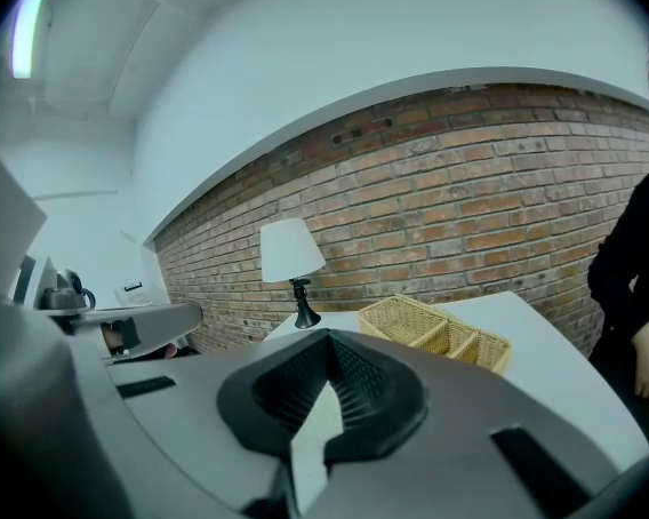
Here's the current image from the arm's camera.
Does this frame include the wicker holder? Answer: Yes.
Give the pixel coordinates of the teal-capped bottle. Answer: No teal-capped bottle in view.
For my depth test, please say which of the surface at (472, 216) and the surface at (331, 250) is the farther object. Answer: surface at (331, 250)
